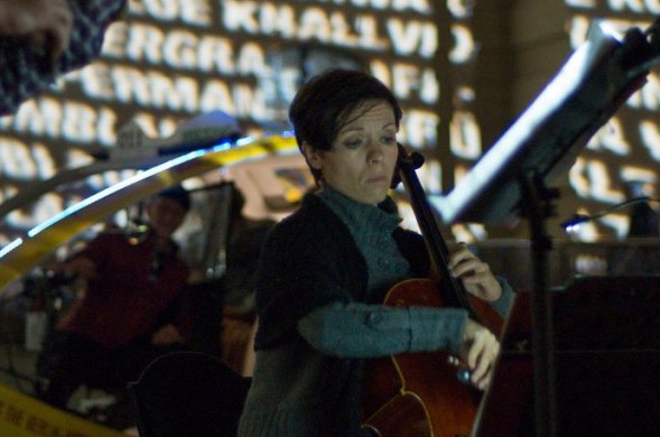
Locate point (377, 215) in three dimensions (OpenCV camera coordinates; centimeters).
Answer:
(12, -1, 384)

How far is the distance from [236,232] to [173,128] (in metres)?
7.84

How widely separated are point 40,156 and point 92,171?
7.12 m

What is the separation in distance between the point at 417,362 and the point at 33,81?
1459mm

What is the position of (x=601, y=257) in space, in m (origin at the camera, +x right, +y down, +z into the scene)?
(2.53, 0.36, 14.22)

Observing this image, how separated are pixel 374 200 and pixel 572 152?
579mm

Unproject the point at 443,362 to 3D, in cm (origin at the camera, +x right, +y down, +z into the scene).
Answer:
(27, 34, 366)

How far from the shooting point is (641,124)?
15652 mm

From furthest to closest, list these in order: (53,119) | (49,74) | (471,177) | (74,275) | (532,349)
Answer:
(53,119)
(74,275)
(471,177)
(532,349)
(49,74)

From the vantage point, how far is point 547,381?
2.88 meters

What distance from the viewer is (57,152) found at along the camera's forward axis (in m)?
14.7

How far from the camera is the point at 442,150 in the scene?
1609cm

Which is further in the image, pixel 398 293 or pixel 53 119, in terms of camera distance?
pixel 53 119

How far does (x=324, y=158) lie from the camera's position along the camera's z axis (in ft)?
12.6

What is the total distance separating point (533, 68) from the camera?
53.0ft

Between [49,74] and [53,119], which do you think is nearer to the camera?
[49,74]

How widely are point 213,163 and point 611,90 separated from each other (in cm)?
407

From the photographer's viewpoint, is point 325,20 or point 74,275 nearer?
point 74,275

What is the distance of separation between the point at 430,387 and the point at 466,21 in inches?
517

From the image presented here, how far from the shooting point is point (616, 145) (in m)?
15.7

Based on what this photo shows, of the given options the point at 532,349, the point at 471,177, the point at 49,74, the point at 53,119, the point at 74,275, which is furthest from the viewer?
the point at 53,119

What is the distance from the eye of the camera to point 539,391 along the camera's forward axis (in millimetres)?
2892

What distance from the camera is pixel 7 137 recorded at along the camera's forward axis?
47.7 ft
